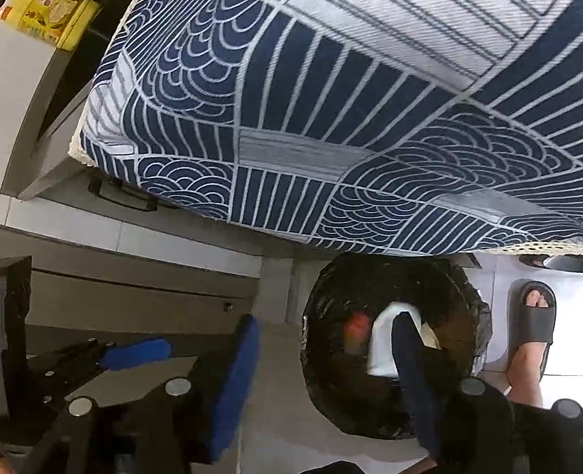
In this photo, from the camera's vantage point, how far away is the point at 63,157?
0.278 m

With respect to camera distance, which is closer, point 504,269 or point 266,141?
point 266,141

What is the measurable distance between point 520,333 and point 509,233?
633mm

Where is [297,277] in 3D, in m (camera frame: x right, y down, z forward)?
(0.020, 0.133, 1.122)

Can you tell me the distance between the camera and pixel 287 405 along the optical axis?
1057mm

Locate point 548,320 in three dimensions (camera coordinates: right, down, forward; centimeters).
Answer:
(65.0, 21.5, 66.5)

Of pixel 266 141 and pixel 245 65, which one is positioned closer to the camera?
pixel 245 65

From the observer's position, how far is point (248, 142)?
0.603ft

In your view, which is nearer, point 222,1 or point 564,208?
point 222,1

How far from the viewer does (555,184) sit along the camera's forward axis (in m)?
0.140

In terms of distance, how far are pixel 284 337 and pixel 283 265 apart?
9.76 inches

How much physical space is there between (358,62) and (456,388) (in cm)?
10.5

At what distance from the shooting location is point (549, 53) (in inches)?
2.62

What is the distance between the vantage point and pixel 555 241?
0.261 meters

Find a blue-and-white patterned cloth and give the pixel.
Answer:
(437,65)

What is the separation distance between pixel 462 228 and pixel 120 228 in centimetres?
77.7

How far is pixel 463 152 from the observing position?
0.142m

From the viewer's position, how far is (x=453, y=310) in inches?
15.39
